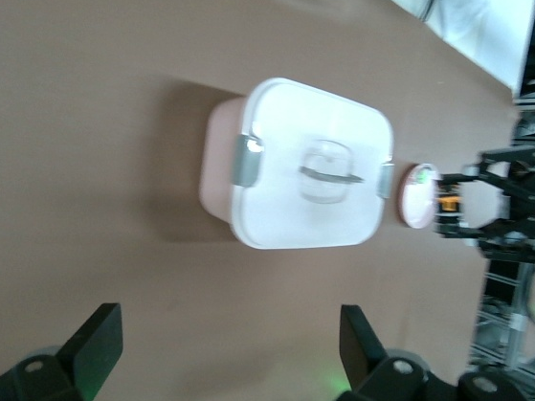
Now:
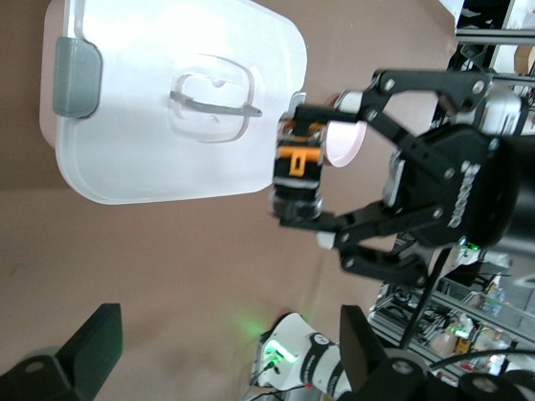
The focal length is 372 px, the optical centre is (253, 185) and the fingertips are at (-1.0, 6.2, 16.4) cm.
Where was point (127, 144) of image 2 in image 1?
[274, 205]
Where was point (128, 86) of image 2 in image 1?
[276, 164]
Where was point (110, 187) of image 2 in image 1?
[262, 235]
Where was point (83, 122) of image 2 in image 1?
[250, 189]
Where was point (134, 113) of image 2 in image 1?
[279, 183]
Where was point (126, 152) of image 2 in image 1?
[273, 210]
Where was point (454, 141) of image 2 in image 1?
[533, 181]
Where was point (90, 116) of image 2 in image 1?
[255, 185]
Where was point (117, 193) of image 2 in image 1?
[265, 240]
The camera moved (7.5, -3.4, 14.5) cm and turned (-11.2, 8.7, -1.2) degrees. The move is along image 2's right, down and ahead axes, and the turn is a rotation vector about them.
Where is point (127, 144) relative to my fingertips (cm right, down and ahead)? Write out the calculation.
Match in image 1: (274, 205)
Lens distortion: small
Without the rotation = (274, 205) rotated by (11.2, -8.7, 1.2) degrees = (217, 132)
Disparity in x = 217 - 127 = 90 px
Pixels from centre = 217 - 253 = -36 px
Depth = (focal length * move right - pixels from centre * move ahead) / disparity = (372 * 7.5 - (-36) * 14.5) / 90 = (2790 - (-522)) / 90 = 3312 / 90 = 36.8 cm
Right of the camera = (x - centre x) * depth / focal length = (127 - 253) * 36.8 / 372 = -12.5 cm
Down from the camera = (y - centre y) * depth / focal length = (144 - 185) * 36.8 / 372 = -4.1 cm
Offset = (right, down, depth) - fingertips = (-12.5, -4.1, 36.8) - (-1.0, 6.2, 16.4) = (-11.5, -10.3, 20.4) cm
If I closed now, would that point be between the fingertips? no
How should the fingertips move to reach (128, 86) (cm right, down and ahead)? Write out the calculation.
Match in image 1: (276, 164)
Lens distortion: small
Without the rotation = (276, 164) rotated by (11.2, -8.7, 1.2) degrees = (220, 89)
Disparity in x = 220 - 128 = 92 px
Pixels from centre = 220 - 253 = -33 px
Depth = (focal length * move right - pixels from centre * move ahead) / disparity = (372 * 7.5 - (-33) * 14.5) / 92 = (2790 - (-478.5)) / 92 = 3268.5 / 92 = 35.5 cm
Right of the camera = (x - centre x) * depth / focal length = (128 - 253) * 35.5 / 372 = -11.9 cm
Down from the camera = (y - centre y) * depth / focal length = (86 - 185) * 35.5 / 372 = -9.4 cm
Offset = (right, down, depth) - fingertips = (-11.9, -9.4, 35.5) - (-1.0, 6.2, 16.4) = (-10.9, -15.6, 19.1) cm
If I closed now, would that point be between the fingertips? no
